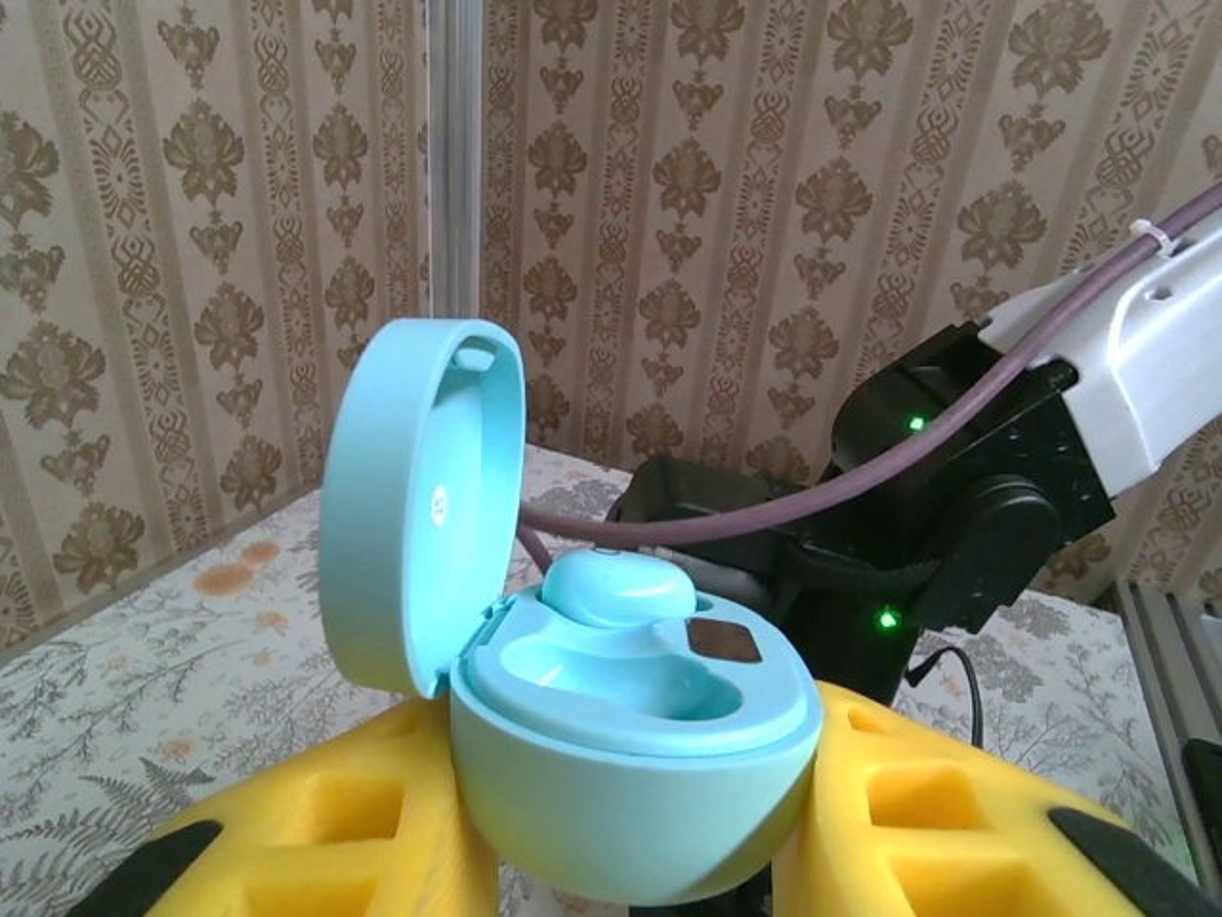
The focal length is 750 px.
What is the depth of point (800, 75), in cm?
63.9
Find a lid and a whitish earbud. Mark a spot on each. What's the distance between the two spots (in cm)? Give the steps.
Lid: pixel (392, 616), depth ≈ 6.4 cm
Whitish earbud: pixel (596, 587), depth ≈ 9.2 cm
Gap across the image ≈ 1.7 cm
Depth gap = 9.2 - 6.4 = 2.8 cm
Straight-line distance = √(gap across the image² + depth gap²) = √(1.7² + 2.8²) = 3.3 cm
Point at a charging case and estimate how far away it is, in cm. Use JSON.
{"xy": [634, 753], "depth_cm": 6.1}
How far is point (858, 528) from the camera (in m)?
0.26
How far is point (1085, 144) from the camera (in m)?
0.57
